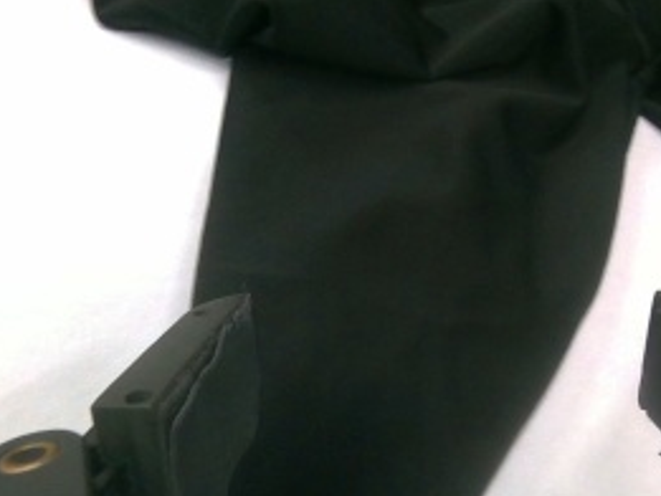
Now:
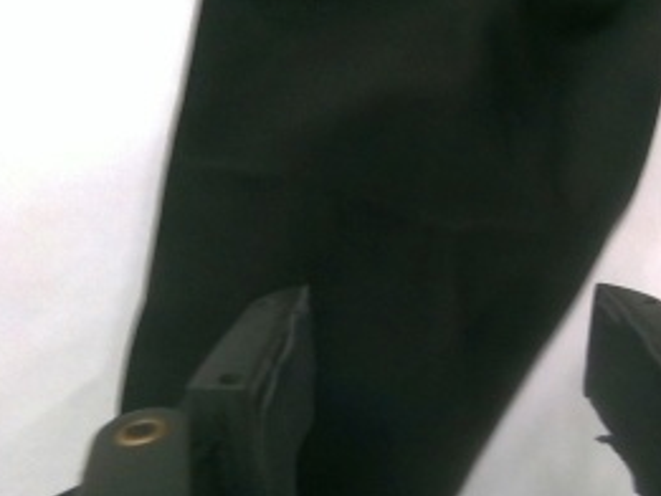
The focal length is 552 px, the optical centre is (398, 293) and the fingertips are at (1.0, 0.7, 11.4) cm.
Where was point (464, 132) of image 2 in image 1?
[454, 237]
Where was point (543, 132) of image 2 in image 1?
[520, 237]
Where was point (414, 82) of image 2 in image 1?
[412, 192]
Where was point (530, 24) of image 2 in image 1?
[511, 140]
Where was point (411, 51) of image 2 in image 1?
[411, 164]
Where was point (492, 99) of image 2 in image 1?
[478, 208]
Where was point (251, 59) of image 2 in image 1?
[273, 167]
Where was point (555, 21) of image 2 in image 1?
[531, 138]
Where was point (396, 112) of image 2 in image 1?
[397, 219]
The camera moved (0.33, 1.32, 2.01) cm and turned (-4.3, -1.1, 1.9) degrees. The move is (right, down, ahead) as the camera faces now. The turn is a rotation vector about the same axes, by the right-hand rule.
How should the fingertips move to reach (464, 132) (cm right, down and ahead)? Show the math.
Match in image 1: (454, 237)
Lens distortion: small
Corrected for the turn = (454, 237) rotated by (4.3, 1.1, -1.9) degrees = (463, 193)
Parallax in y = 193 - 132 = 61 px
Pixels from centre = 193 - 293 = -100 px
Depth = (focal length * move down - pixels from centre * move ahead) / parallax = (552 * 1.32 - (-100) * 2.01) / 61 = (728.64 - (-201)) / 61 = 929.64 / 61 = 15.2 cm
Right of the camera = (x - centre x) * depth / focal length = (464 - 398) * 15.2 / 552 = 1.8 cm
Down from the camera = (y - centre y) * depth / focal length = (132 - 293) * 15.2 / 552 = -4.4 cm
Offset = (right, down, depth) - fingertips = (1.8, -4.4, 15.2) - (1.0, 0.7, 11.4) = (0.8, -5.1, 3.8) cm
Between the fingers? no
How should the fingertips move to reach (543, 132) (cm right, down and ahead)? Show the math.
Match in image 1: (520, 237)
Lens distortion: small
Corrected for the turn = (520, 237) rotated by (4.3, 1.1, -1.9) degrees = (530, 190)
Parallax in y = 190 - 132 = 58 px
Pixels from centre = 190 - 293 = -103 px
Depth = (focal length * move down - pixels from centre * move ahead) / parallax = (552 * 1.32 - (-103) * 2.01) / 58 = (728.64 - (-207.03)) / 58 = 935.67 / 58 = 16.1 cm
Right of the camera = (x - centre x) * depth / focal length = (543 - 398) * 16.1 / 552 = 4.2 cm
Down from the camera = (y - centre y) * depth / focal length = (132 - 293) * 16.1 / 552 = -4.7 cm
Offset = (right, down, depth) - fingertips = (4.2, -4.7, 16.1) - (1.0, 0.7, 11.4) = (3.2, -5.4, 4.7) cm
Between the fingers? no
